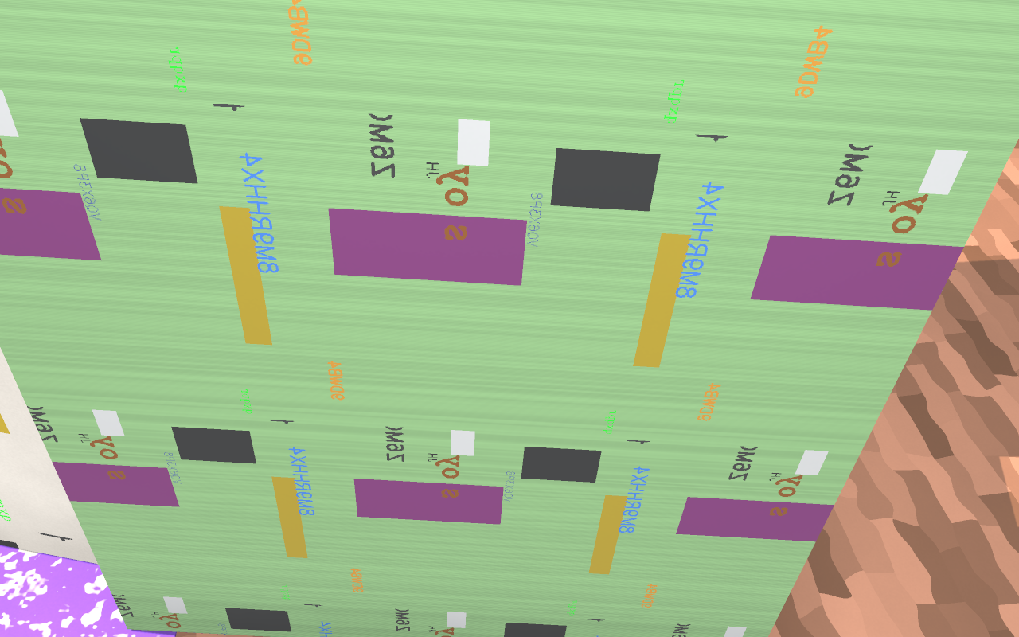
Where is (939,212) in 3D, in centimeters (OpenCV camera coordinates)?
(8.2, -2.0, 17.7)

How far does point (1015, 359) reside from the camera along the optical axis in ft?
1.35

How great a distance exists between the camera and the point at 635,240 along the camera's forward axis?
184 mm

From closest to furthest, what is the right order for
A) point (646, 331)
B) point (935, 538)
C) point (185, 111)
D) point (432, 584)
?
point (185, 111) < point (646, 331) < point (432, 584) < point (935, 538)

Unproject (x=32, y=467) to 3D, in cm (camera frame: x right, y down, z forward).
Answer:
(-14.2, 4.4, 27.9)

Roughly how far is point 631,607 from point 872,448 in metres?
0.14

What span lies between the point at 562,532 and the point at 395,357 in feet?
0.26

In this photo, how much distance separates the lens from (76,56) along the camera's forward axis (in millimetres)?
159

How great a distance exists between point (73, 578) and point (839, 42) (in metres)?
0.28

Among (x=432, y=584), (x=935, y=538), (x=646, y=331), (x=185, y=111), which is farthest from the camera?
(x=935, y=538)

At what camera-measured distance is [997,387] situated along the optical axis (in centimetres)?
39.9

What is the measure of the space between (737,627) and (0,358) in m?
0.22

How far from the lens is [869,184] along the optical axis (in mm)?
173

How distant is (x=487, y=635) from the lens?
294mm

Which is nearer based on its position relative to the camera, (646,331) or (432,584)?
(646,331)

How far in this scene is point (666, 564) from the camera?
0.863 feet

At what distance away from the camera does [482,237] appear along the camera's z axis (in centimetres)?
18.4

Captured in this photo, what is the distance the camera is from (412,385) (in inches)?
8.44

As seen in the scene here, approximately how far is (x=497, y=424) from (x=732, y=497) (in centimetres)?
6.6

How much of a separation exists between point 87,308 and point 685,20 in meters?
0.14

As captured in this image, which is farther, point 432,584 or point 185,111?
point 432,584

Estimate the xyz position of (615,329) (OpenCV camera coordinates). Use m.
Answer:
(0.023, 0.002, 0.200)
